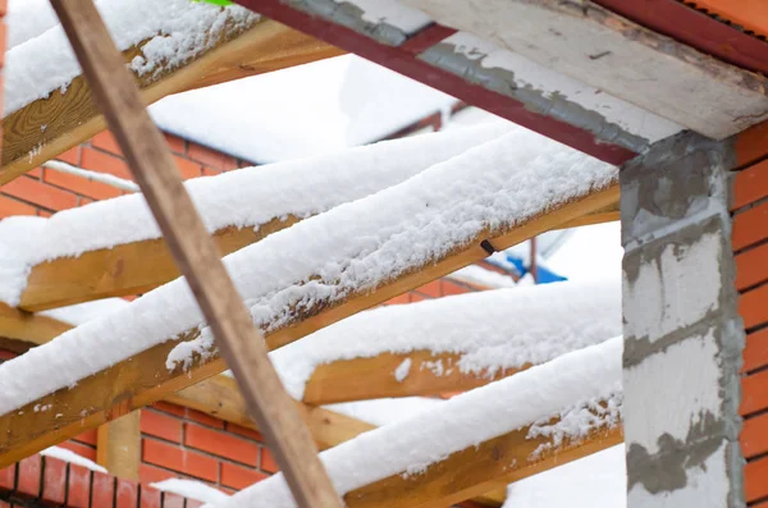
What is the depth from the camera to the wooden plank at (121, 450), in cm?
673.4
